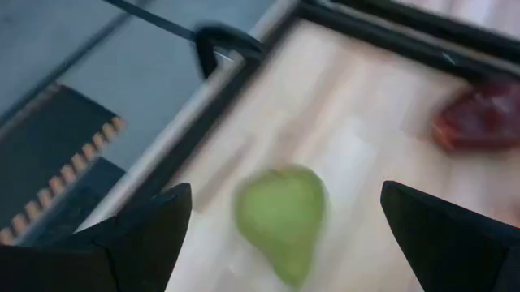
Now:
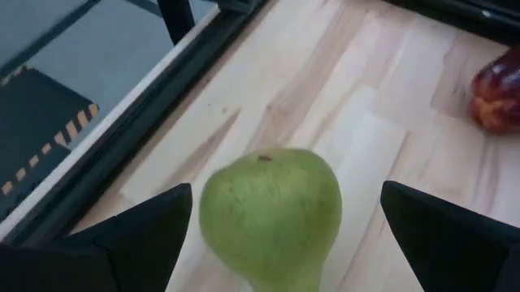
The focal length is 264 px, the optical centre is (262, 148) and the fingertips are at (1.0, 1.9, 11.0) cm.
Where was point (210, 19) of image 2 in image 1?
[233, 65]
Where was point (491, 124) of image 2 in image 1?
[445, 146]
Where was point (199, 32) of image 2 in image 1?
[224, 76]
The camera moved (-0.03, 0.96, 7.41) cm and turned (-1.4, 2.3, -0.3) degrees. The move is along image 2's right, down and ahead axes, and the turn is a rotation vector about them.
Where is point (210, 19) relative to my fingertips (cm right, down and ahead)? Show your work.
Same point in image 1: (233, 65)
Lens distortion: small
Without the rotation = (233, 65) rotated by (1.4, -2.3, 0.3) degrees = (222, 57)
Parallax in y = 57 - 19 = 38 px
Pixels from centre = 57 - 148 = -91 px
Depth = (focal length · move down - pixels from centre · move ahead) / parallax = (264 · 0.96 - (-91) · 7.41) / 38 = (253.44 - (-674.31)) / 38 = 927.75 / 38 = 24.4 cm
Right of the camera ≈ -4.8 cm
Down from the camera ≈ -12.1 cm
Offset = (right, down, depth) - fingertips = (-4.8, -12.1, 24.4) - (1.0, 1.9, 11.0) = (-5.8, -14.0, 13.4) cm
Is that point where the fingertips would close? no
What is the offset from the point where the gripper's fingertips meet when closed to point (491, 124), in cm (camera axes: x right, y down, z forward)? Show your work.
Same point in image 1: (445, 146)
Lens distortion: small
Without the rotation = (445, 146) rotated by (1.4, -2.3, 0.3) degrees = (430, 141)
Parallax in x = 430 - 491 = -61 px
Pixels from centre = 430 - 262 = 168 px
Depth = (focal length · move right - pixels from centre · move ahead) / parallax = (264 · (-0.03) - 168 · 7.41) / (-61) = (-7.92 - 1244.88) / (-61) = -1252.8 / (-61) = 20.5 cm
Right of the camera ≈ 18.0 cm
Down from the camera ≈ -1.9 cm
Offset = (right, down, depth) - fingertips = (18.0, -1.9, 20.5) - (1.0, 1.9, 11.0) = (17.0, -3.8, 9.5) cm
Is that point where the fingertips would close? no
